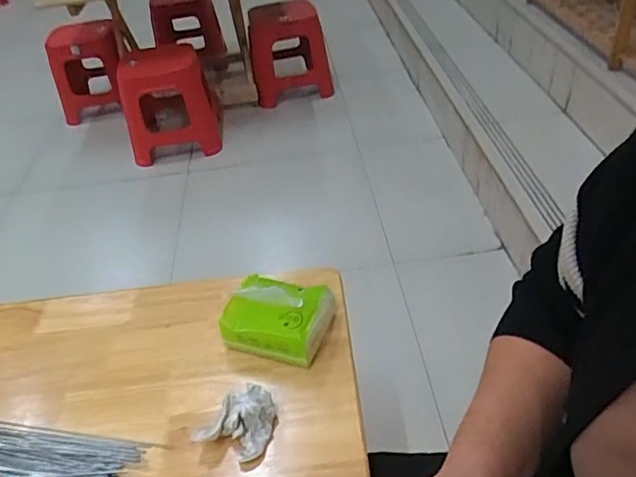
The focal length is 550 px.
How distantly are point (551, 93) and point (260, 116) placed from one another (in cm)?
99.7

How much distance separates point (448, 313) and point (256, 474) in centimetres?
100.0

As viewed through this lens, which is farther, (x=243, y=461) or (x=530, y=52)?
(x=530, y=52)

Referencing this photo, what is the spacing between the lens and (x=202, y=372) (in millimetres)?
571

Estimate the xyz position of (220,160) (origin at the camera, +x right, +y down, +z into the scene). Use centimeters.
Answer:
(-32.9, -26.4, 186.1)

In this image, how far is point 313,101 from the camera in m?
2.043

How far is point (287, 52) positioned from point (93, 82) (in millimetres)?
887

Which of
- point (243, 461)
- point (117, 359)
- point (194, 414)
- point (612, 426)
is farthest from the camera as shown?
point (117, 359)

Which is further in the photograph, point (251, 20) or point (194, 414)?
point (251, 20)

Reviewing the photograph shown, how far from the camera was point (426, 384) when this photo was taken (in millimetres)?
1364

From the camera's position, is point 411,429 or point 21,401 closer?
point 21,401

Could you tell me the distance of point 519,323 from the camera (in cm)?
47.8

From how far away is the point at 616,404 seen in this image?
29.5cm

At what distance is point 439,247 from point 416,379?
0.655m

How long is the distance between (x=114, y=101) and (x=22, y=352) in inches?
73.77

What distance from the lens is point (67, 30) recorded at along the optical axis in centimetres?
217.0

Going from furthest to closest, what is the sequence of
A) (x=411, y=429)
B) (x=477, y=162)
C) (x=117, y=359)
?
(x=477, y=162) → (x=411, y=429) → (x=117, y=359)

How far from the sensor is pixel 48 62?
235.8 centimetres

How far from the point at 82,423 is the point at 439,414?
0.988m

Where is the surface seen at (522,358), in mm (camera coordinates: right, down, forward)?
(164, 96, 442)

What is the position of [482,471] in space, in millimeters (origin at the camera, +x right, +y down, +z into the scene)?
(105, 148, 349)

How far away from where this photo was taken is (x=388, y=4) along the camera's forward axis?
192.3cm

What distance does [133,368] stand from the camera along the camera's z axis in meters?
0.580
